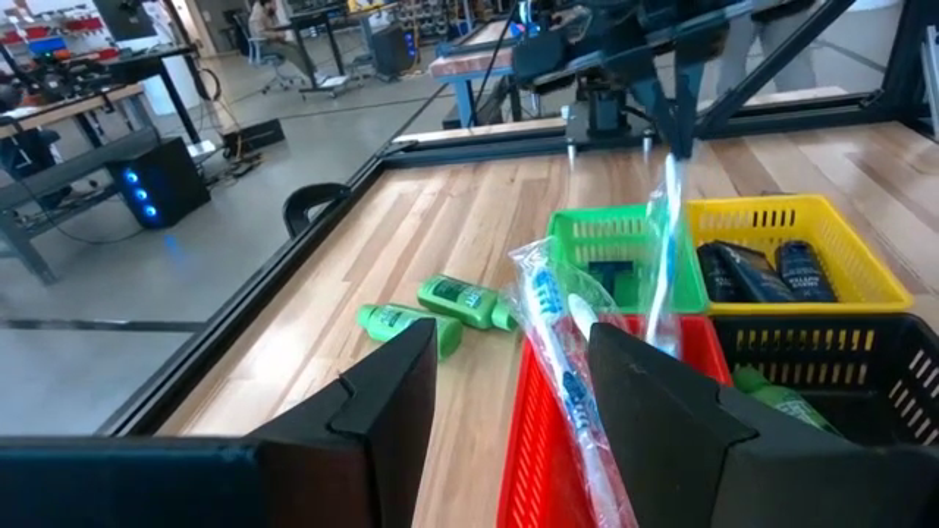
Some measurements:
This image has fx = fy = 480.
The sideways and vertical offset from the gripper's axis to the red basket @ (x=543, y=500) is three centimetres to the right and fifteen centimetres down.
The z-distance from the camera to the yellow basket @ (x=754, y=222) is forty-one centimetres.
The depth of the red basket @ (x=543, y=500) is twenty-five centimetres.
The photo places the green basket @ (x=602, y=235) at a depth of forty-five centimetres.
